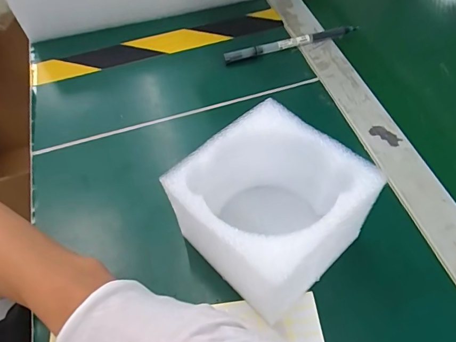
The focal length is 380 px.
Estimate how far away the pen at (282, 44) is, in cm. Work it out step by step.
Edges: (224, 59), (357, 27)
Real span parallel to the image plane ≈ 15.7 cm
Span in pixels = √((357 − 224)² + (59 − 27)²) = 137 px
Distance from the camera = focal length × real span ÷ span in pixels = 380 × 15.7 ÷ 137 = 43.5 cm
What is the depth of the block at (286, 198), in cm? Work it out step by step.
Edges: (340, 142), (214, 269)
Real span parallel to the image plane ≈ 12.6 cm
Span in pixels = √((340 − 214)² + (269 − 142)²) = 179 px
Distance from the camera = focal length × real span ÷ span in pixels = 380 × 12.6 ÷ 179 = 26.7 cm
